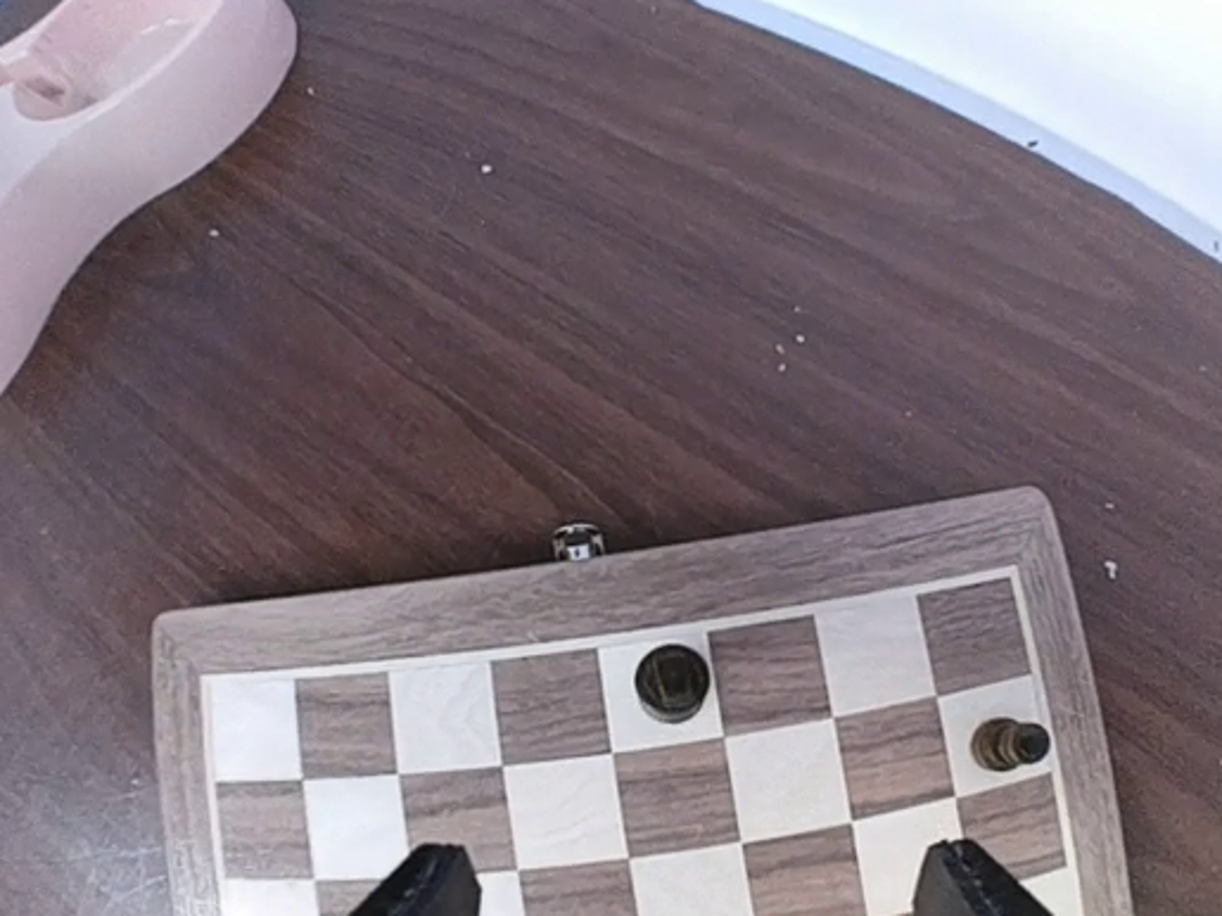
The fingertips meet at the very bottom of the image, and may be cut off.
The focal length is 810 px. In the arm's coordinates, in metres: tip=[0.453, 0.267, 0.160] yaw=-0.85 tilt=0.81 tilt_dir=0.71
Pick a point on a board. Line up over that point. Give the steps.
Board: pixel (705, 872)
Spot straight below the gripper: (691, 833)
Offset right in the image ≈ 0.004 m
Offset up in the image ≈ -0.012 m
Image right, in the arm's axes = (cos(yaw), sin(yaw)) = (cos(-0.85), sin(-0.85)) = (0.660, -0.751)
Image up, in the arm's axes = (-sin(yaw), cos(yaw)) = (0.751, 0.660)
Move = offset right * image right + offset up * image up = 0.004 * (0.660, -0.751) + (-0.012) * (0.751, 0.660) = (-0.006, -0.011) m
New position = tip + move = (0.453, 0.267) + (-0.006, -0.011) = (0.447, 0.256) m
Distance to move = sqrt((-0.006)^2 + (-0.011)^2) = 0.013 m
Lined up before the move (within 0.02 m)? 0.013 < 0.02, so yes
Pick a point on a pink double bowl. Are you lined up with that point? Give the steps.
Pink double bowl: pixel (98, 110)
Spot straight below the gripper: (691, 833)
Offset right in the image ≈ -0.248 m
Offset up in the image ≈ 0.257 m
Image right, in the arm's axes = (cos(yaw), sin(yaw)) = (cos(-0.85), sin(-0.85)) = (0.660, -0.751)
Image up, in the arm's axes = (-sin(yaw), cos(yaw)) = (0.751, 0.660)
Move = offset right * image right + offset up * image up = -0.248 * (0.660, -0.751) + 0.257 * (0.751, 0.660) = (0.029, 0.356) m
New position = tip + move = (0.453, 0.267) + (0.029, 0.356) = (0.482, 0.623) m
Distance to move = sqrt(0.029^2 + 0.356^2) = 0.357 m
Lined up (within 0.02 m)? 0.357 >= 0.02, so no
